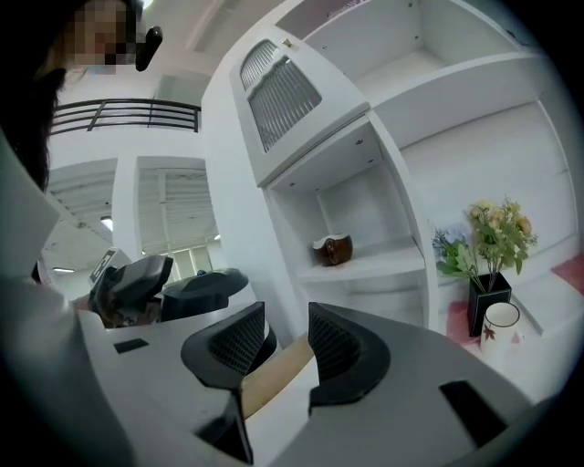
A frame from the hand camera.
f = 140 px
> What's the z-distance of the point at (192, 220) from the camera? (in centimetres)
Approx. 328.7 cm.
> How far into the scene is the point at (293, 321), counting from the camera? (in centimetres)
Approx. 75.6 cm.
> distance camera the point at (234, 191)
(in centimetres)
Approx. 97.2 cm.
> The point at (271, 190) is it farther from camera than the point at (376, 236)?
No.
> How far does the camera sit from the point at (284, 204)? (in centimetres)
Approx. 36.1 cm.
